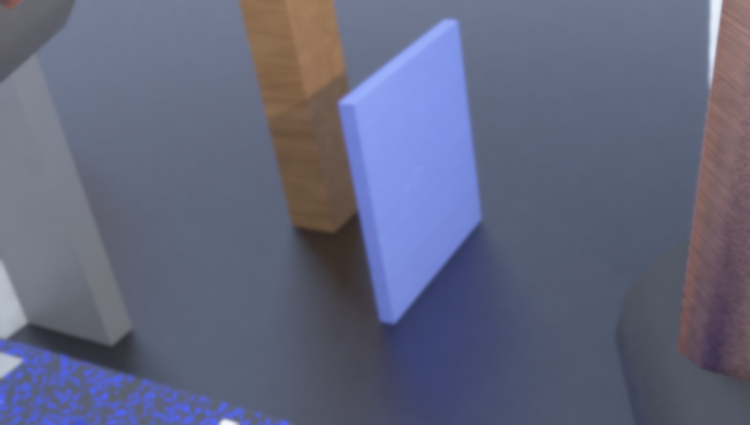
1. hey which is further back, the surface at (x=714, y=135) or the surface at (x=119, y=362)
the surface at (x=119, y=362)
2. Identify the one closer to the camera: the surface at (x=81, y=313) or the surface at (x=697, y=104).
the surface at (x=81, y=313)
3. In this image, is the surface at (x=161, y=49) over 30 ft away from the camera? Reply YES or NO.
NO
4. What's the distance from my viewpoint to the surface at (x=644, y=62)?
9.8 ft
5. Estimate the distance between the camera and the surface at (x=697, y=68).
9.5 ft
